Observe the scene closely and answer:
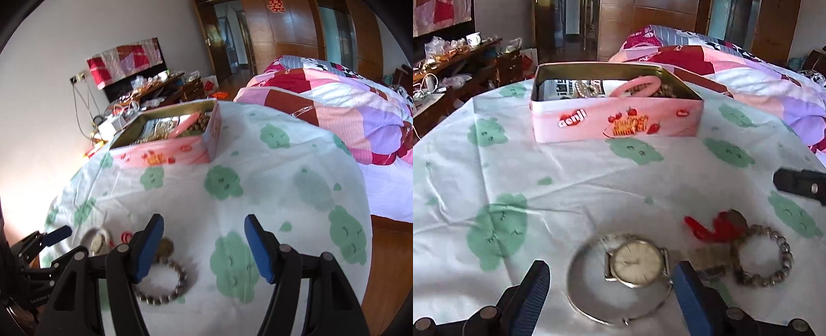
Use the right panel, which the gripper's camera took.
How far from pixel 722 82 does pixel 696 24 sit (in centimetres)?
252.5

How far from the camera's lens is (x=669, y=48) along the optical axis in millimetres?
898

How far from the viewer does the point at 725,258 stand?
5.70 inches

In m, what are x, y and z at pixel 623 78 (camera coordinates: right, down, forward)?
(0.008, -0.150, 0.382)

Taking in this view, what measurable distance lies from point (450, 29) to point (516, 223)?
1786mm

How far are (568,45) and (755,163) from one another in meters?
4.414

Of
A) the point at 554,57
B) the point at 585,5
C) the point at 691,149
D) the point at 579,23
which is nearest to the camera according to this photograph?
the point at 691,149

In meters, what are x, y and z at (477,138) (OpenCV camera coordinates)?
(-0.164, -0.039, 0.243)

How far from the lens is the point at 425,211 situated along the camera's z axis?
0.150 m

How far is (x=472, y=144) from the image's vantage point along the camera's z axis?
234 mm

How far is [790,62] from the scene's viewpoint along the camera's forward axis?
2.231 meters

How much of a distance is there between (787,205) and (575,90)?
0.327 metres

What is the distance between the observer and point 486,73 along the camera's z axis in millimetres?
1376

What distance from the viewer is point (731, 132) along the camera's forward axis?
30.8 centimetres

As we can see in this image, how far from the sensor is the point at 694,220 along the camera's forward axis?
7.10 inches

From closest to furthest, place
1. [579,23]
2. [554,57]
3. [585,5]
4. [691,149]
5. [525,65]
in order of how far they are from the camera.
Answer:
[691,149] < [525,65] < [554,57] < [585,5] < [579,23]

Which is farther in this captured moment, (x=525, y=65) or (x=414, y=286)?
(x=525, y=65)

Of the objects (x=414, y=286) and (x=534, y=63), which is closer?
(x=414, y=286)

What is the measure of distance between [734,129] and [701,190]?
162 mm

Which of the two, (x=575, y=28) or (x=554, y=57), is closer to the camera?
(x=554, y=57)

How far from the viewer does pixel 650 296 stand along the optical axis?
12.8 cm

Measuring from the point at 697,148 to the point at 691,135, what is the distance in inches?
1.16

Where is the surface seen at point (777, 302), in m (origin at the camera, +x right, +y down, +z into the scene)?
(0.115, 0.089, 0.123)
